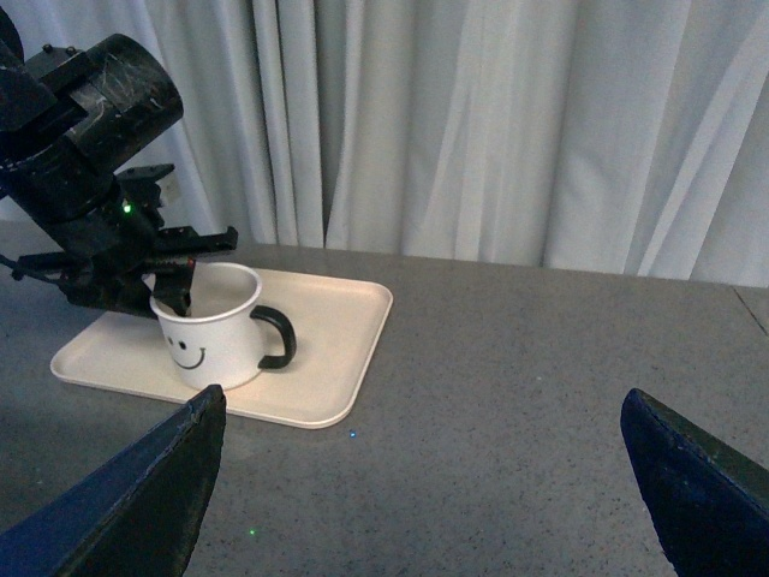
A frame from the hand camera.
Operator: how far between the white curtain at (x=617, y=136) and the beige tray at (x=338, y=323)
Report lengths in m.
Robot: Approximately 0.362 meters
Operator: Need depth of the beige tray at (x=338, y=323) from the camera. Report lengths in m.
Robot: Approximately 0.537 meters
